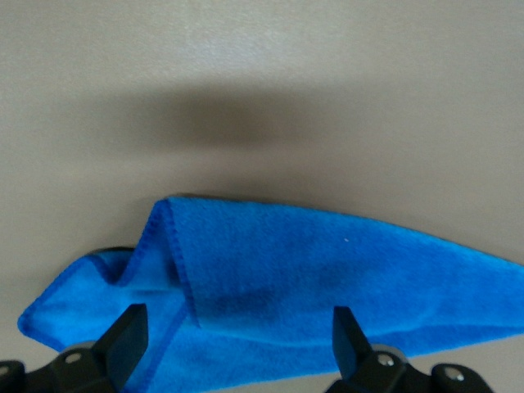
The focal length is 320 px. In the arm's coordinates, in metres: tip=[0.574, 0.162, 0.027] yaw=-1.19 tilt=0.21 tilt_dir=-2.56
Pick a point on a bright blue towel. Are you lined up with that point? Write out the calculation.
Bright blue towel: pixel (241, 282)
Going straight down, the gripper lands at: (243, 297)
Error right in the image ≈ -0.001 m
Error up in the image ≈ 0.009 m
Image right, in the arm's axes = (cos(yaw), sin(yaw)) = (cos(-1.19), sin(-1.19)) = (0.372, -0.928)
Image up, in the arm's axes = (-sin(yaw), cos(yaw)) = (0.928, 0.372)
Move = error right * image right + error up * image up = -0.001 * (0.372, -0.928) + 0.009 * (0.928, 0.372) = (0.008, 0.004) m
Target = tip + move = (0.574, 0.162) + (0.008, 0.004) = (0.582, 0.166) m
Length of the move = sqrt(0.008^2 + 0.004^2) = 0.009 m
Lined up (within 0.02 m)? 0.009 < 0.02, so yes
